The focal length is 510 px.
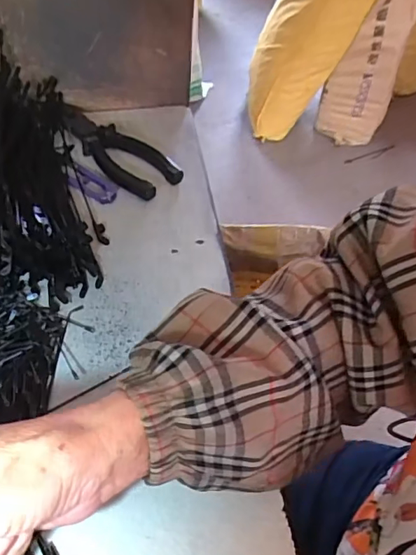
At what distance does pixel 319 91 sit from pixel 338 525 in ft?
5.81

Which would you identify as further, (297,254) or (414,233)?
(297,254)

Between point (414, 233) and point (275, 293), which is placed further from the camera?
point (275, 293)

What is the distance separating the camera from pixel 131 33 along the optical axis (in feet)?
1.80

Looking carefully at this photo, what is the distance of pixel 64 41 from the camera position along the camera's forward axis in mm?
543

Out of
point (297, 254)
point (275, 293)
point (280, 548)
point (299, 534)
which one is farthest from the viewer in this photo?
point (297, 254)

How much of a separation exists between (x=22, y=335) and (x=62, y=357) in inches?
1.29

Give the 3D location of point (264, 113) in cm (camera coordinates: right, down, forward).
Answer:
(18.5, -55.3, 201.5)

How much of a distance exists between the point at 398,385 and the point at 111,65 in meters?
0.44

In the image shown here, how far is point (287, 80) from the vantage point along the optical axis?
1.94 m

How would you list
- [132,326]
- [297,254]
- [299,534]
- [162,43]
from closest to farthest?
[132,326]
[299,534]
[162,43]
[297,254]

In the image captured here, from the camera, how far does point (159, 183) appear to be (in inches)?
19.32

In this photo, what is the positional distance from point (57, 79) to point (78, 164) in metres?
0.10

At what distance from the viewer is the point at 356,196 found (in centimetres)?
187.4

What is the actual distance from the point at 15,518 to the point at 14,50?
48.0cm

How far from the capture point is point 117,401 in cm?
23.7

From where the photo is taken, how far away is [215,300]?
287 millimetres

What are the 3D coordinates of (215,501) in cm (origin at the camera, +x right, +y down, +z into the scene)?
(0.5, 13.3, 28.3)

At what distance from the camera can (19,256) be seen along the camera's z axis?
383mm

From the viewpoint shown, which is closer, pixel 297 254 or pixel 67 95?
pixel 67 95

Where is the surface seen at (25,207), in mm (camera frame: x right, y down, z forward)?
(-145, -53, 407)

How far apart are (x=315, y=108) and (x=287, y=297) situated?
6.177 ft

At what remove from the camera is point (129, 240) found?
0.44 meters
